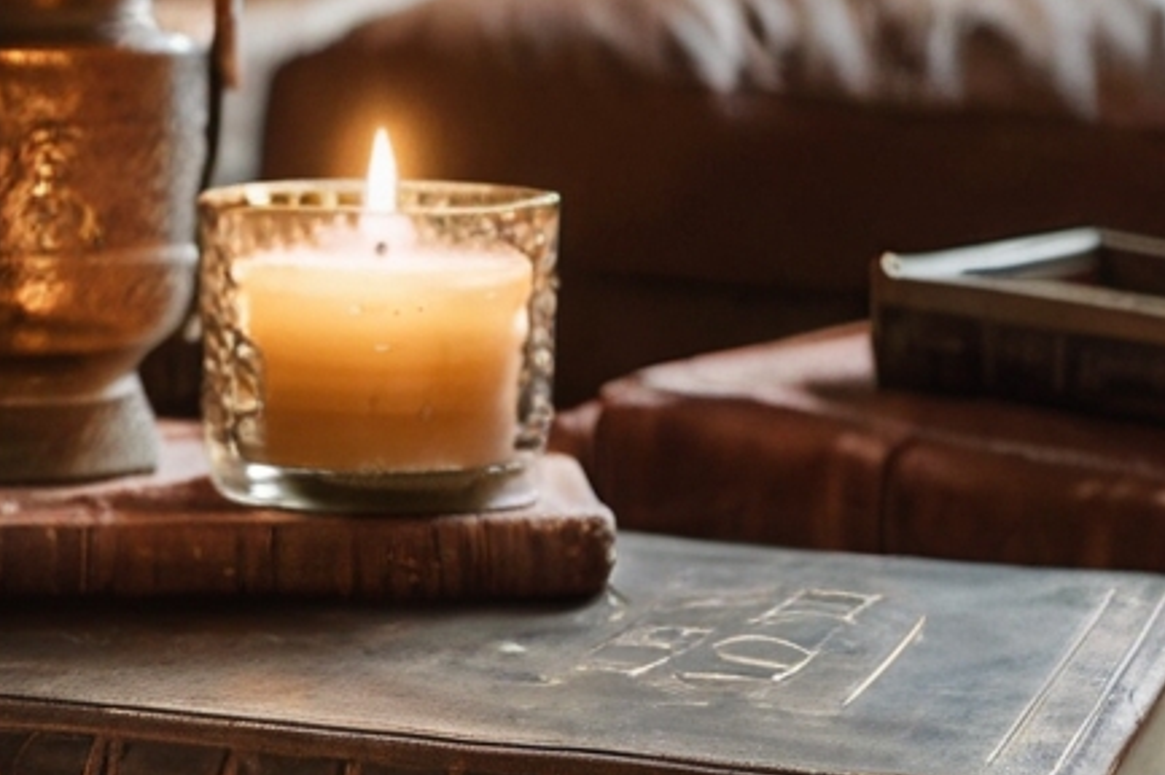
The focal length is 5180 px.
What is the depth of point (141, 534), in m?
1.247
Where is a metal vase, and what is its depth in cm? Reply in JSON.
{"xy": [17, 189], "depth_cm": 132.6}
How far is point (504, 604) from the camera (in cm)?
125.0
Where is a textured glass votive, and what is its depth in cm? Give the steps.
Pixel: (378, 343)
Endpoints: (205, 367), (558, 316)
Span in pixels = sqrt((558 - 205)**2 + (367 - 316)**2) = 357 px
Actual span ~ 8.8 cm
Depth = focal length * actual span / span in pixels = 5180 * 8.8 / 357 = 127.7 cm
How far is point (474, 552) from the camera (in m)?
1.249
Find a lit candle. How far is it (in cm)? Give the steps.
Pixel: (386, 343)
Endpoints: (243, 310), (517, 372)
Span in pixels = sqrt((517 - 243)**2 + (372 - 310)**2) = 281 px
Actual span ~ 6.9 cm
Depth = focal length * actual span / span in pixels = 5180 * 6.9 / 281 = 127.2 cm
